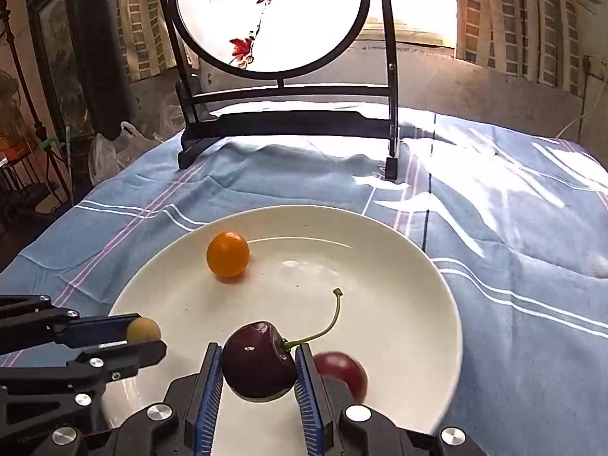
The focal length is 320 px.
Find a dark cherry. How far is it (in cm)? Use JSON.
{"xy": [259, 360], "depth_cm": 11.2}
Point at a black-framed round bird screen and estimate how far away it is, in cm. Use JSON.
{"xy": [273, 1], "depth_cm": 33.7}
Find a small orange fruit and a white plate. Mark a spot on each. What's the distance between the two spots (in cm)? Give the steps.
Small orange fruit: pixel (228, 254), depth ≈ 25.5 cm
White plate: pixel (405, 377), depth ≈ 18.0 cm
Offset in the image plane ≈ 14.2 cm
Depth offset = 25.5 − 18.0 = 7.5 cm
Distance = √(offset in the image plane² + depth offset²) = √(14.2² + 7.5²) = 16.1 cm
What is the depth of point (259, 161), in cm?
46.7
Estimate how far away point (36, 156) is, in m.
1.94
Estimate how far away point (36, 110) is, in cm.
153.6
